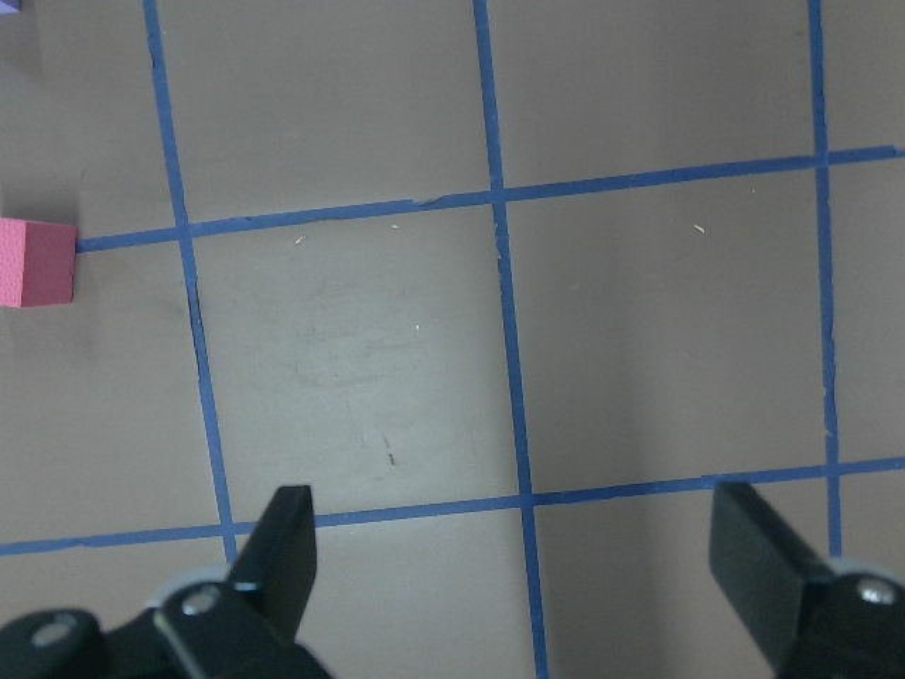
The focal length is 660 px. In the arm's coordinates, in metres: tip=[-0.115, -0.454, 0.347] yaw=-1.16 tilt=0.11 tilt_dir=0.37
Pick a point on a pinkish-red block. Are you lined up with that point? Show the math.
Pinkish-red block: pixel (36, 248)
Spot straight below the gripper: (487, 343)
Offset right in the image ≈ -0.316 m
Offset up in the image ≈ 0.076 m
Image right, in the arm's axes = (cos(yaw), sin(yaw)) = (cos(-1.16), sin(-1.16)) = (0.399, -0.917)
Image up, in the arm's axes = (-sin(yaw), cos(yaw)) = (0.917, 0.399)
Move = offset right × image right + offset up × image up = -0.316 × (0.399, -0.917) + 0.076 × (0.917, 0.399) = (-0.056, 0.320) m
New position = tip + move = (-0.115, -0.454) + (-0.056, 0.320) = (-0.171, -0.134) m
Distance to move = √((-0.056)² + 0.320²) = 0.325 m
Lined up (within 0.02 m)? 0.325 ≥ 0.02, so no
